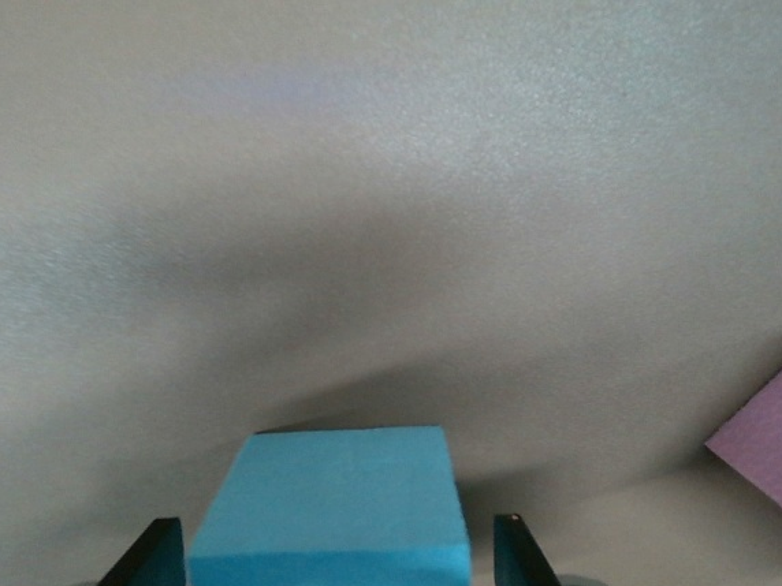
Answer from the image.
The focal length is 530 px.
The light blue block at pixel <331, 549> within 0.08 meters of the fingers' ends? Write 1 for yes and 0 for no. 1
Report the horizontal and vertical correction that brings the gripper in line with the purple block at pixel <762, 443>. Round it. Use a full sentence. Aligning the claw with the purple block at pixel <762, 443> in the gripper frame takes 0.12 meters right and 0.03 meters up.
